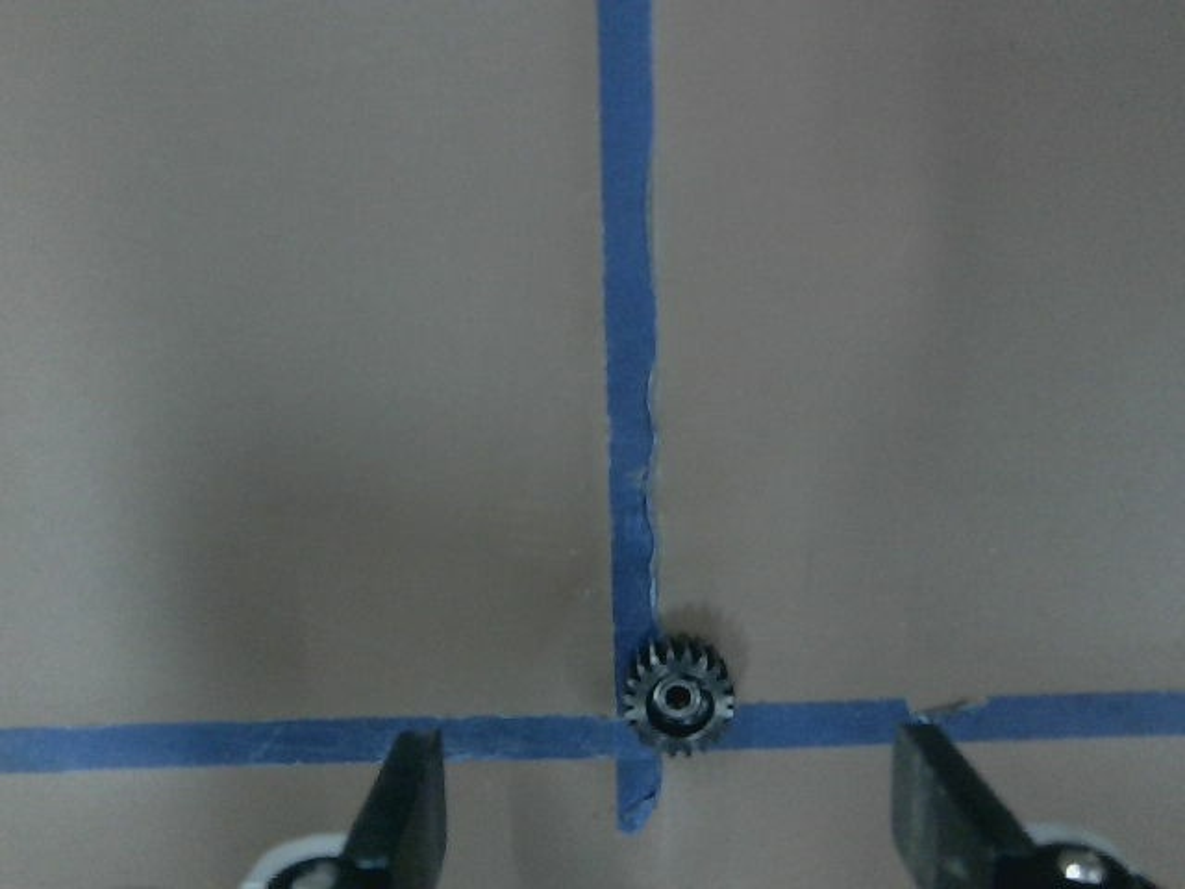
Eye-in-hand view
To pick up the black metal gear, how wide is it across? ~2.1 cm
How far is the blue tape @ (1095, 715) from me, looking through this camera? ~17.7 cm
